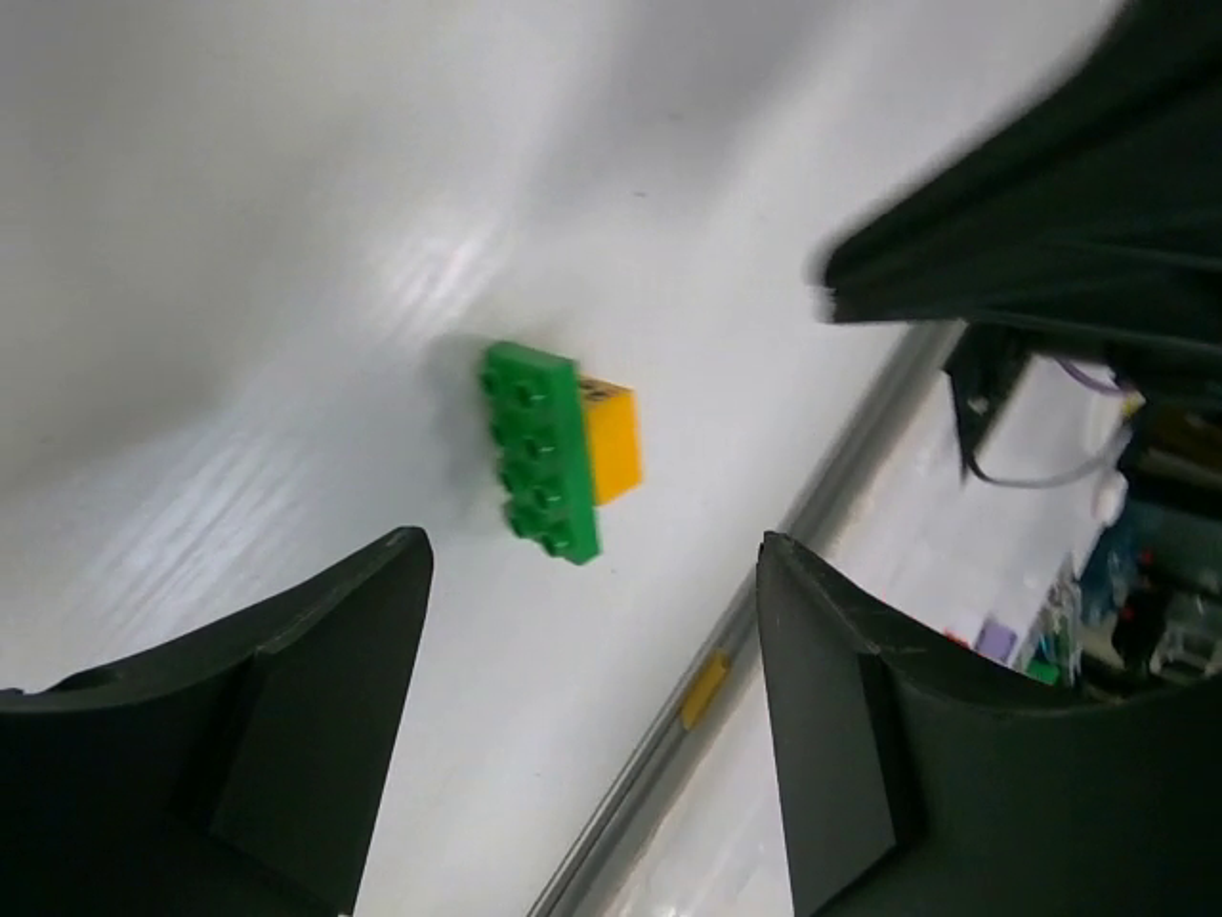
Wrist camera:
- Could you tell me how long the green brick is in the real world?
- 6.3 cm.
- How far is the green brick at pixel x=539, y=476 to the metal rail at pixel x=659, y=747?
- 18.7 cm.
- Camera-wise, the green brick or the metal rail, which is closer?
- The green brick.
